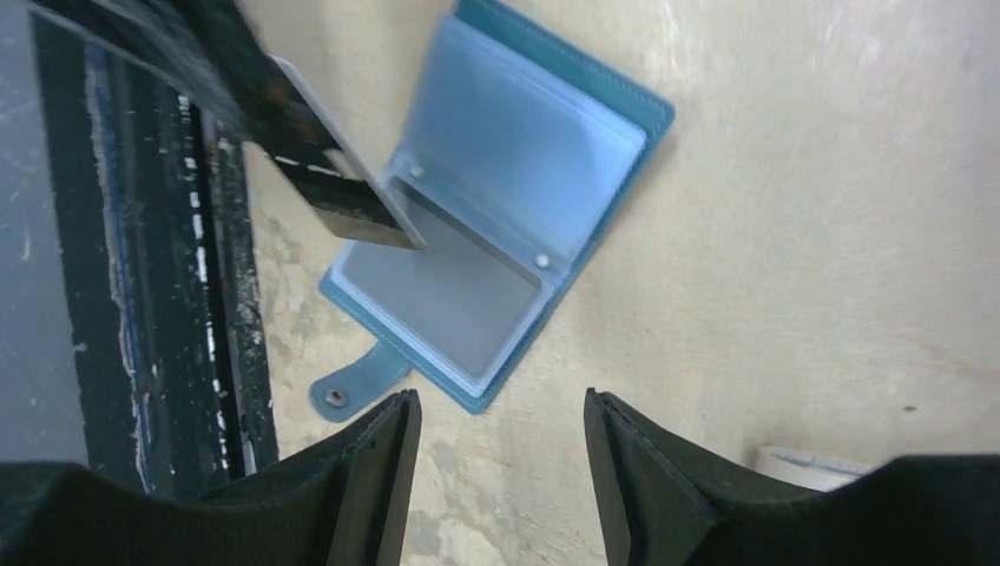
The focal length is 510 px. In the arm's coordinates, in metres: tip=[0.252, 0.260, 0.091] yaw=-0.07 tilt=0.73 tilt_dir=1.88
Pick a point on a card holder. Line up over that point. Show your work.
Card holder: pixel (532, 132)
Going straight down, the gripper lands at: (562, 357)
Offset right in the image ≈ -0.007 m
Offset up in the image ≈ 0.093 m
Image right, in the arm's axes = (cos(yaw), sin(yaw)) = (cos(-0.07), sin(-0.07)) = (0.998, -0.070)
Image up, in the arm's axes = (-sin(yaw), cos(yaw)) = (0.070, 0.998)
Move = offset right · image right + offset up · image up = -0.007 · (0.998, -0.070) + 0.093 · (0.070, 0.998) = (0.000, 0.093) m
New position = tip + move = (0.252, 0.260) + (0.000, 0.093) = (0.252, 0.353) m
Length of the move = √(0.000² + 0.093²) = 0.093 m
Already lined up (within 0.02 m)? 0.093 ≥ 0.02, so no
